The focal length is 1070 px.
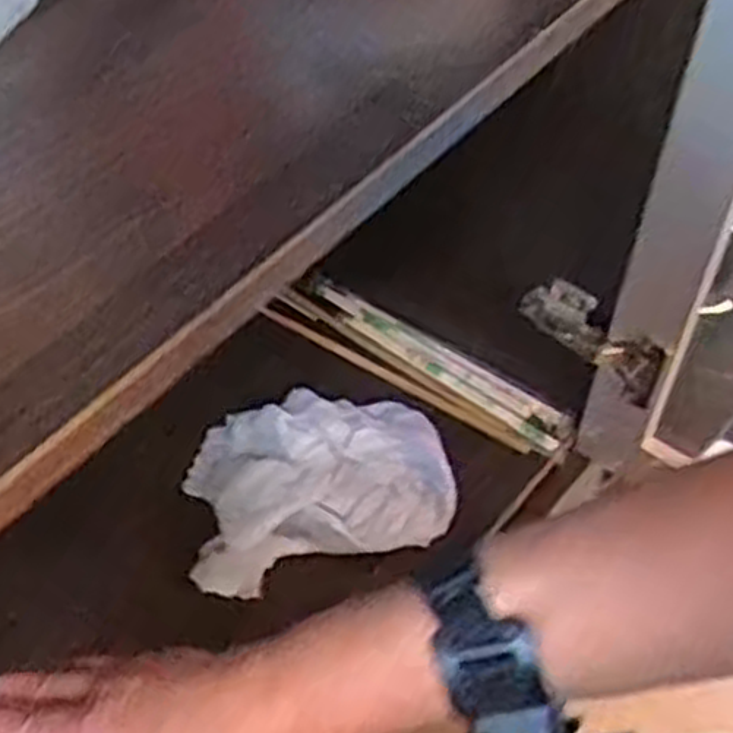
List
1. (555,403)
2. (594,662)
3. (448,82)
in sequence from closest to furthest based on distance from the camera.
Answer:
(594,662) < (448,82) < (555,403)

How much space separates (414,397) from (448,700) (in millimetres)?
423

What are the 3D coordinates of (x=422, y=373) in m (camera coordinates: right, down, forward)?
(0.040, 0.006, 0.819)

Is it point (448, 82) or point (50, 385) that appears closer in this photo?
point (50, 385)

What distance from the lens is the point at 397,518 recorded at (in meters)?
0.705

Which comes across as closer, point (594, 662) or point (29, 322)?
point (29, 322)

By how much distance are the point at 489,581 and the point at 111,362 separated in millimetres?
169

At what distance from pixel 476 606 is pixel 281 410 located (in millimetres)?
362

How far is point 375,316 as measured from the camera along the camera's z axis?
2.771 feet

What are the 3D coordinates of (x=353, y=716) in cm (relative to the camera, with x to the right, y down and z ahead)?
(-0.6, 13.0, 40.1)

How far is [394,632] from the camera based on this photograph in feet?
1.325

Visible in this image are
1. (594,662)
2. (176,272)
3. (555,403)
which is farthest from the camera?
(555,403)

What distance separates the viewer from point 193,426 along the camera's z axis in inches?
32.37

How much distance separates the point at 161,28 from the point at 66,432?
213mm

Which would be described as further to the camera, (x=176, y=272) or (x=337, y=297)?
(x=337, y=297)

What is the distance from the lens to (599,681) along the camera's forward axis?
1.294 ft

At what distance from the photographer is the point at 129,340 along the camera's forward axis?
0.302 meters

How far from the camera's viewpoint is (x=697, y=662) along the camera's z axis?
1.278 ft

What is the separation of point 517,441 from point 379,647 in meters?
0.397

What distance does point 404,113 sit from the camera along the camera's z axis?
44.0 centimetres

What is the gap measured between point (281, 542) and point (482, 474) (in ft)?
0.534

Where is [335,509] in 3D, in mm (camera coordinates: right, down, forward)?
(-21, 94, 701)

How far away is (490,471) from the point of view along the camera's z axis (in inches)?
30.59
